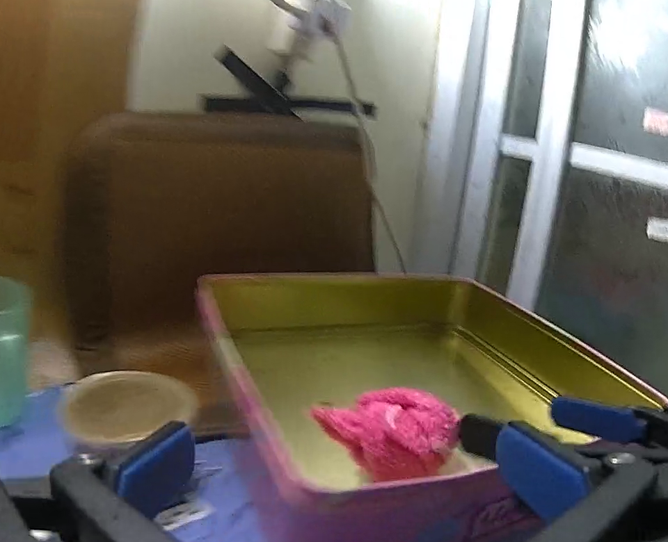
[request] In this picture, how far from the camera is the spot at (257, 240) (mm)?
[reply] Approximately 538 millimetres.
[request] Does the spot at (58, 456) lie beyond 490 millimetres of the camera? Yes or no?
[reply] No.
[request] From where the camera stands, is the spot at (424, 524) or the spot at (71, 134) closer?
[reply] The spot at (424, 524).
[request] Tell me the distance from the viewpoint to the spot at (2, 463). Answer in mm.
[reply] Approximately 283 millimetres.
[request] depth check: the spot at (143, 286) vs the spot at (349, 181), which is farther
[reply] The spot at (349, 181).
